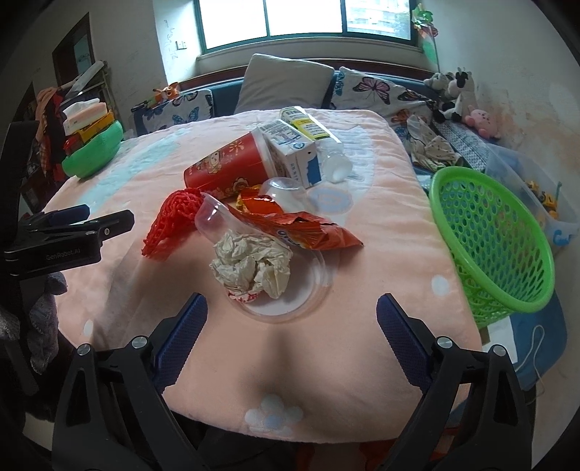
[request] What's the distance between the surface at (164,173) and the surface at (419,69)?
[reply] 1782 mm
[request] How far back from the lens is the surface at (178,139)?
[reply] 533 mm
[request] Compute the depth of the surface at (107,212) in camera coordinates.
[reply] 332 mm
